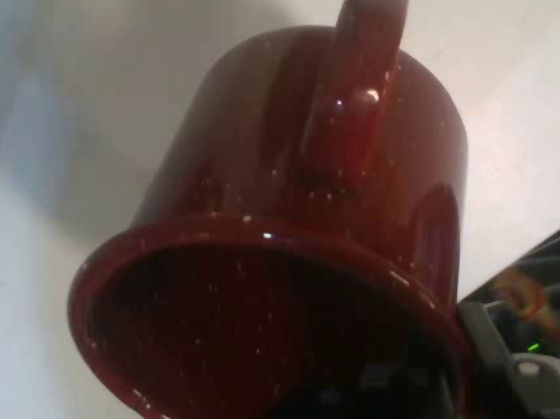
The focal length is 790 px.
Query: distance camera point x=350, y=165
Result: roughly 5.9 inches
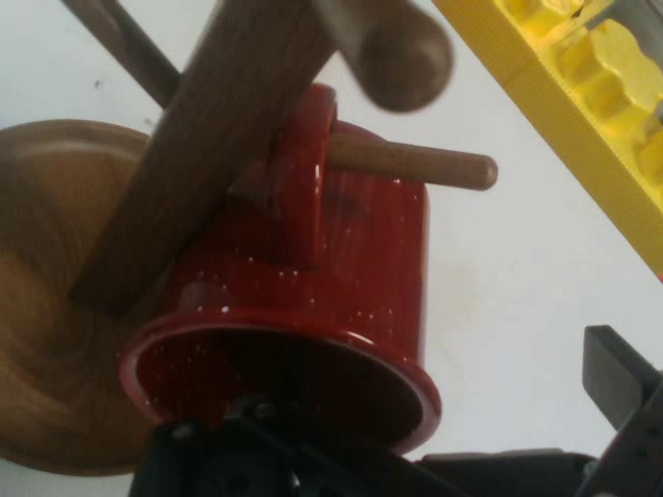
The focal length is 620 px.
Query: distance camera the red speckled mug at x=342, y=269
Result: roughly 6.8 inches
